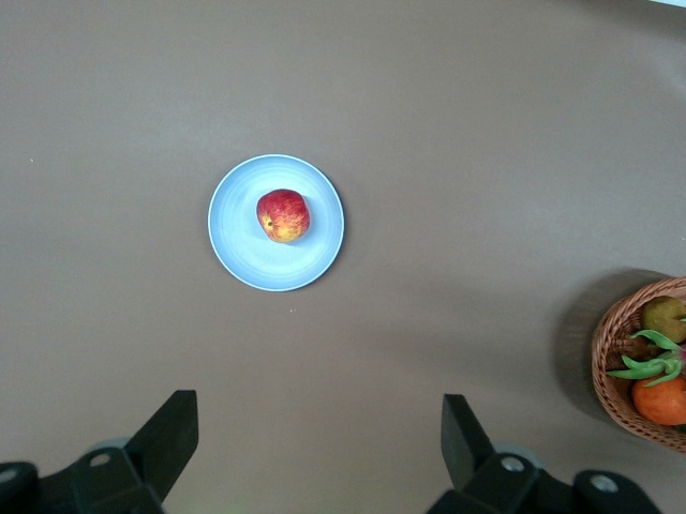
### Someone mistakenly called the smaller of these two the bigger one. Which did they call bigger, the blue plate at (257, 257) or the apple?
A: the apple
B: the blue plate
A

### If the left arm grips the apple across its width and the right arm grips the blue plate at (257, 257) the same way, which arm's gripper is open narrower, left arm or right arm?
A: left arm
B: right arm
A

